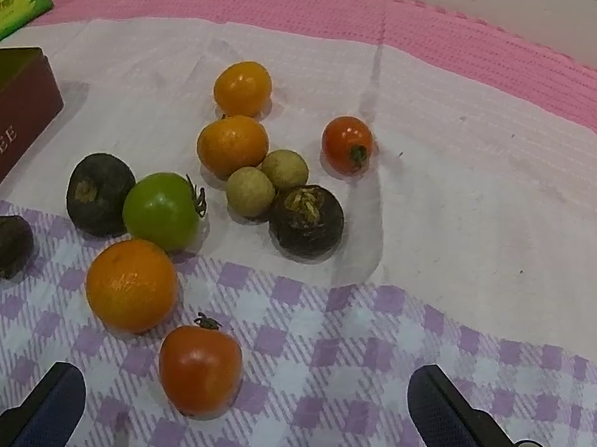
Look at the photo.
[request] Quick one: tapping the dark round fruit near (100, 182) to move it farther from the small red tomato near (348, 142). right or left side, as seen in the image?
[A] left
[B] right
[reply] B
[request] If this photo were mirrored side-to-side, on which side of centre would the green tomato near (164, 208) be: left or right?
[A] right
[B] left
[reply] A
[request] Reading the scene left to right like a line of text, which comes first, the green tomato near (164, 208) or the small red tomato near (348, 142)?
[A] the green tomato
[B] the small red tomato
[reply] A
